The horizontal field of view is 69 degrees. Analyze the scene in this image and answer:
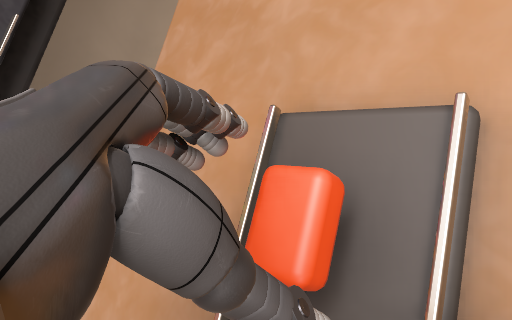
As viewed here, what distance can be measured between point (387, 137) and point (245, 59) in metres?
0.183

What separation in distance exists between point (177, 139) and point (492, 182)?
0.545 feet

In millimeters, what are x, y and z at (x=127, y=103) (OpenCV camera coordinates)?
(-31, -14, 90)

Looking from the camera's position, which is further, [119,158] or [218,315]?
[218,315]

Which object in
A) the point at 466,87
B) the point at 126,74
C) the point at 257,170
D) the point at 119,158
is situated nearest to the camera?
the point at 119,158

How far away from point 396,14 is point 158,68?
0.290m

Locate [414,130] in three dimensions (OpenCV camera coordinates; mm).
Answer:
(91, -17, 214)

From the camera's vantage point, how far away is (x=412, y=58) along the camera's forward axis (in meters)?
0.250

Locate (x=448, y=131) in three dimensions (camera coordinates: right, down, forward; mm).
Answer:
(105, -16, 202)

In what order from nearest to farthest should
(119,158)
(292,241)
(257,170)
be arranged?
(119,158), (292,241), (257,170)

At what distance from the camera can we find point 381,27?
0.274m

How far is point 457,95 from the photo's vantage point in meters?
0.195

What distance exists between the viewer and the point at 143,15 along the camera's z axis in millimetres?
1685

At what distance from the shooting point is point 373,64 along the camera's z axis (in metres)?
0.267

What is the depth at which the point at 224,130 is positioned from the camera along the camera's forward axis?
0.541 ft

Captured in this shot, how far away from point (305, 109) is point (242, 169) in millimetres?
72

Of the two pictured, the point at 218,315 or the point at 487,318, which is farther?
the point at 218,315

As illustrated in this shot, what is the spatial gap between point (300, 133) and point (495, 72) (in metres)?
0.122

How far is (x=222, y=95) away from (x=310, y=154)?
14.3cm

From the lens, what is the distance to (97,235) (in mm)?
65

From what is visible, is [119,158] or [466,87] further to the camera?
[466,87]

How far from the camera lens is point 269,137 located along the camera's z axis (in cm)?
27.1

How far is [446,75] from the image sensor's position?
0.760ft
